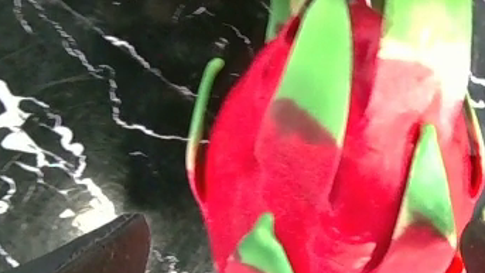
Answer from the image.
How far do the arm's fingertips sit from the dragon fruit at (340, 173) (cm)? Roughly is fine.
2 centimeters
